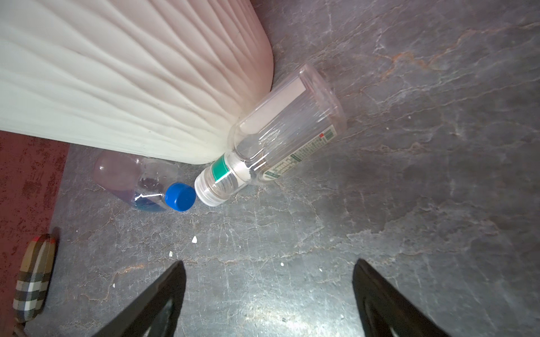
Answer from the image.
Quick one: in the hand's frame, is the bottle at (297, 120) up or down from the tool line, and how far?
up by 1.9 inches
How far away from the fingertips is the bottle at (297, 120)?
4.2 inches
